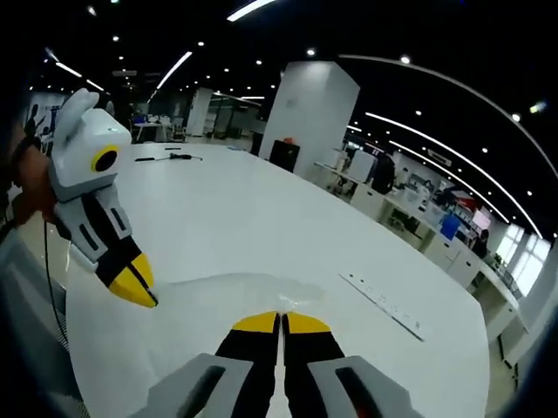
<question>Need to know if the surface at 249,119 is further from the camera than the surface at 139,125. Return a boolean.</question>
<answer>true</answer>
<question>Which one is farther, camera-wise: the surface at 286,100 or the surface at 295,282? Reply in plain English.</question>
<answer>Of the surface at 286,100 and the surface at 295,282, the more remote from the camera is the surface at 286,100.</answer>
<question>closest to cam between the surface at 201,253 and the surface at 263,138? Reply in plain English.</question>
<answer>Between the surface at 263,138 and the surface at 201,253, the nearer to the camera turns out to be the surface at 201,253.</answer>
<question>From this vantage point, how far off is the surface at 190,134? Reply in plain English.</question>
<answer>From the lens, the surface at 190,134 is about 4.47 metres away.</answer>
